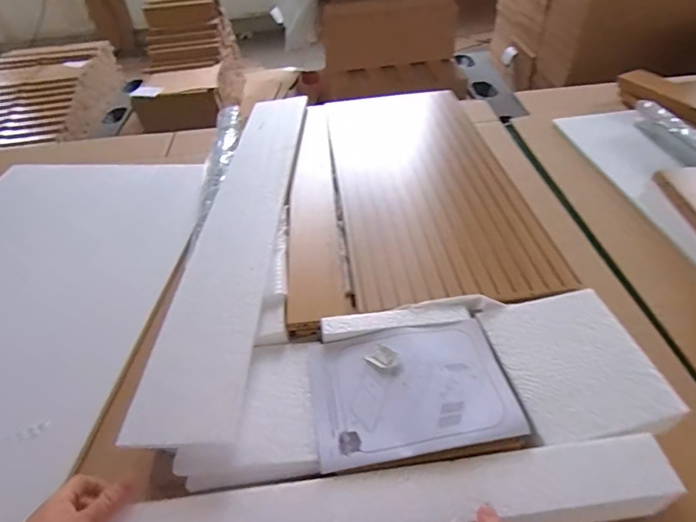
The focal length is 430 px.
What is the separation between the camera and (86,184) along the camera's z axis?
3.551ft

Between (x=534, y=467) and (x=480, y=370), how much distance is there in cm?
11.0

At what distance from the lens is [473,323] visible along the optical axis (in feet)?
1.793

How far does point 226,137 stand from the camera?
96.9cm

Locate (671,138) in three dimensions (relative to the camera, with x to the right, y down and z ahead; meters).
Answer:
(0.702, -0.265, 0.933)

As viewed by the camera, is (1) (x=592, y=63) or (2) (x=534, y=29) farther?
(2) (x=534, y=29)

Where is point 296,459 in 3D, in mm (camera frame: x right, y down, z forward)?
(-53, 205, 443)

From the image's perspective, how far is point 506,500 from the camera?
0.404 metres

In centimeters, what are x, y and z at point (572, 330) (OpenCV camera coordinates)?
(27.6, 8.6, 52.9)

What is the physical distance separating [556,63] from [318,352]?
2.302 metres

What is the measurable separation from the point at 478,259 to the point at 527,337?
0.136 meters

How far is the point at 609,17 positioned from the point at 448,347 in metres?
2.167

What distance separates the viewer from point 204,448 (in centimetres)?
45.2

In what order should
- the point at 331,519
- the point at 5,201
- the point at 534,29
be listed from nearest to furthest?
1. the point at 331,519
2. the point at 5,201
3. the point at 534,29

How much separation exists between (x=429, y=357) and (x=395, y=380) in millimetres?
50

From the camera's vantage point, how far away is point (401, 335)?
53.6 centimetres

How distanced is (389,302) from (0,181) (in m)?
1.014

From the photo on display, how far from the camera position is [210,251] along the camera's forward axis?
649 mm

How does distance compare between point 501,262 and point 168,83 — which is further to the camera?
point 168,83

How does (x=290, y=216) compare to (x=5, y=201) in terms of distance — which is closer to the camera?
(x=290, y=216)

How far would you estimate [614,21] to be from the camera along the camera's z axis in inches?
77.81

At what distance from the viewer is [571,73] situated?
2.112 metres

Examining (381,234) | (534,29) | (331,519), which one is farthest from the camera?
(534,29)
